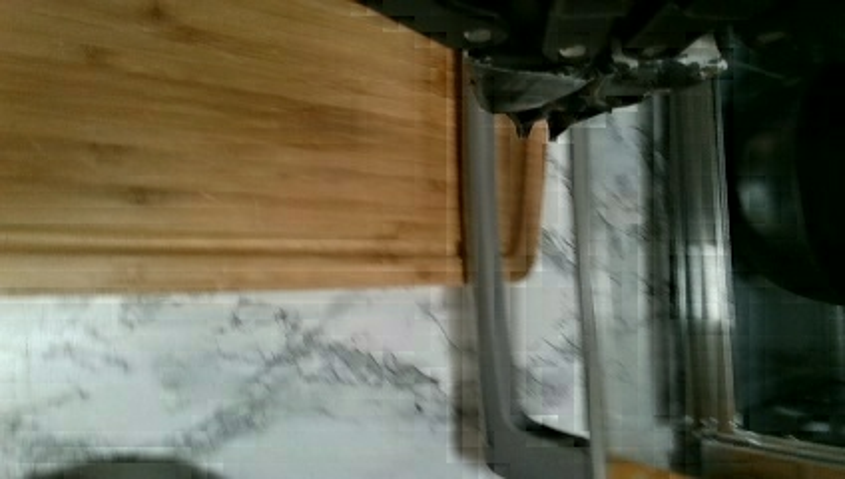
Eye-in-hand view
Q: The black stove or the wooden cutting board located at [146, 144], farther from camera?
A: The black stove.
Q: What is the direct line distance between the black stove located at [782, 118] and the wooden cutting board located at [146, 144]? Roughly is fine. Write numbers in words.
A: Thirty-seven centimetres.
